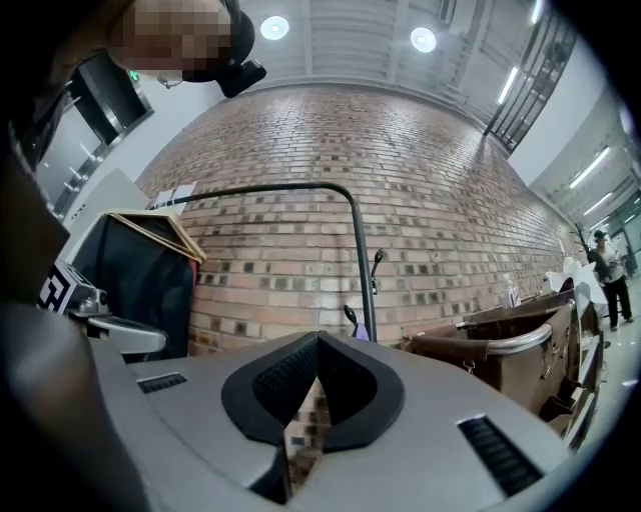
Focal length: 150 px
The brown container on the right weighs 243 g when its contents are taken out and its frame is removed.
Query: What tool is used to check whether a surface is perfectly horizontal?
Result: A spirit level
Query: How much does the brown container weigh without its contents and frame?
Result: 243 g
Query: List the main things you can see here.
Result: Gripper, wall, metal rail, brown bag-like container, people, ceiling lights
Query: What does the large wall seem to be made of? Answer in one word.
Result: Brick
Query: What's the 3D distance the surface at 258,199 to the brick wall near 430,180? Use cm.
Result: 109.7 centimetres
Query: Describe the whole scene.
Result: A grey gripper with black jaws points toward a large brick wall in a brightly lit indoor space. A dark curved rail stands in front of the wall, with a dark bag-like container on the left and a brown one on the right. A person with a blurred face leans in at the top left, and another person stands far off on the right.
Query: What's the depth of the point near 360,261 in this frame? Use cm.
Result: 36.9 centimetres
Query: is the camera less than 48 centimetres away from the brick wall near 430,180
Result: no
